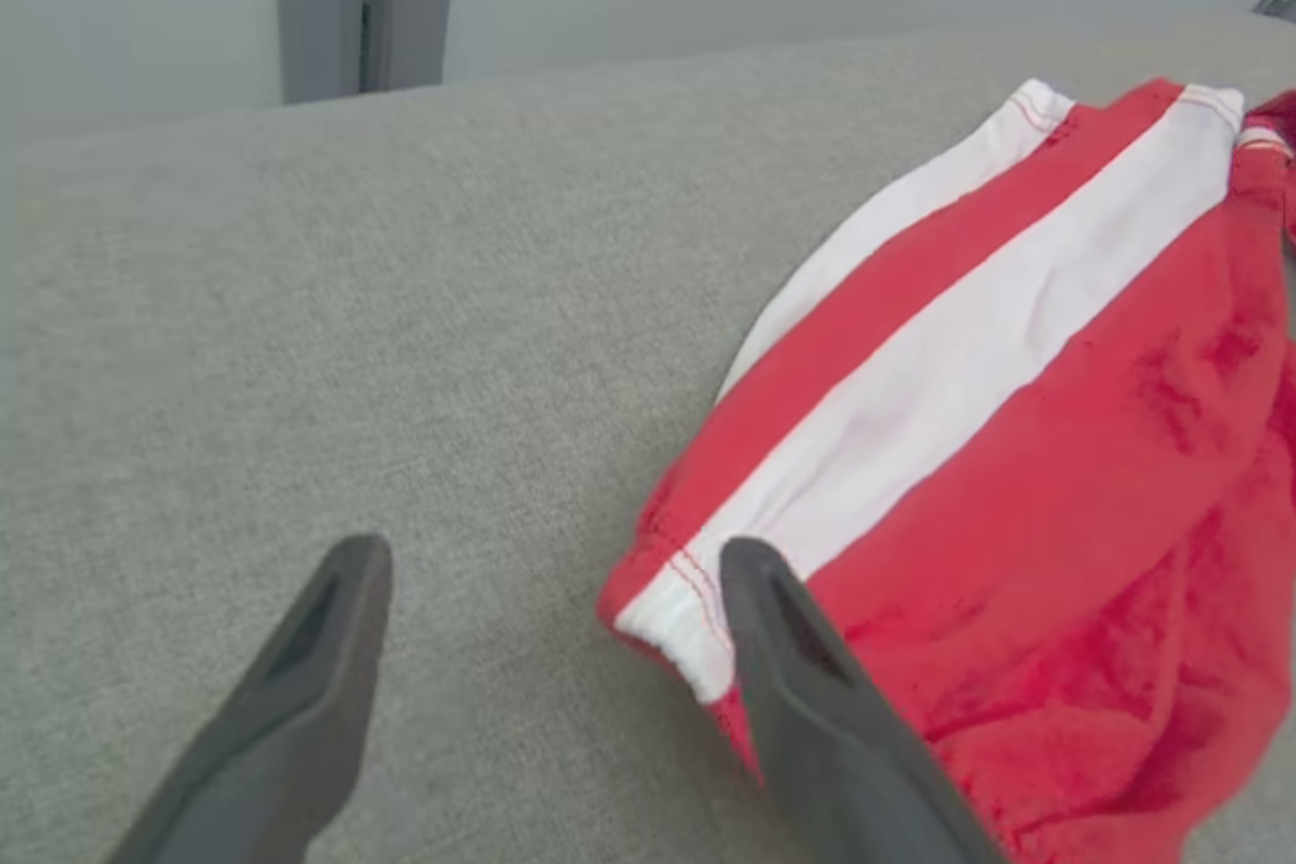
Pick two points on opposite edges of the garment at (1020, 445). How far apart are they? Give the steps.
Physical size ≈ 16.2 cm
Edge pixels: (773, 299), (1291, 605)
Apparent size = √((1291 - 773)² + (605 - 299)²) = 602 px
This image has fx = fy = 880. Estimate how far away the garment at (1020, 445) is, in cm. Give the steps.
Depth = focal length · physical size / apparent size = 880 · 16.2 / 602 = 23.7 cm
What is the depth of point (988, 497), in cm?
21.2
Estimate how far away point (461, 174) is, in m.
0.280
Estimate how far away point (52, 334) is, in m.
0.220
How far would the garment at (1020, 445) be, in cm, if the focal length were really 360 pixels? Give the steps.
Depth = focal length · physical size / apparent size = 360 · 16.2 / 602 = 9.7 cm
